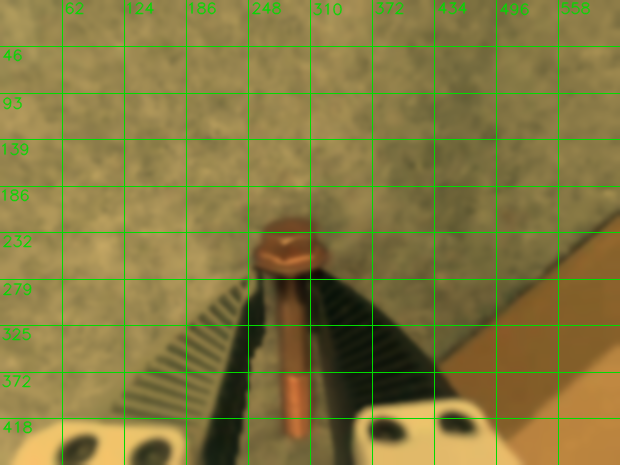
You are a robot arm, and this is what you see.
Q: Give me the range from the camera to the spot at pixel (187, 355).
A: approx. 3.7 inches
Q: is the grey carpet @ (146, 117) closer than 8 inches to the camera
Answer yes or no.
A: yes
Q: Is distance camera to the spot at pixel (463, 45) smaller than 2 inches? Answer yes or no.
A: no
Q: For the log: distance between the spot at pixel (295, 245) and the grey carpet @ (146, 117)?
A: approx. 2.1 inches
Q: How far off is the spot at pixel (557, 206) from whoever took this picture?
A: approx. 5.9 inches
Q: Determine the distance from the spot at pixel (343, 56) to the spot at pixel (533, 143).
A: approx. 2.7 inches
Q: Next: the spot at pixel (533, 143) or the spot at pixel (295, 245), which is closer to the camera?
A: the spot at pixel (295, 245)
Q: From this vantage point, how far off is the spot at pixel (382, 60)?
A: approx. 4.9 inches
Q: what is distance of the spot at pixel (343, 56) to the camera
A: approx. 4.9 inches
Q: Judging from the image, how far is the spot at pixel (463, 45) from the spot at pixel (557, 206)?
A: approx. 2.5 inches
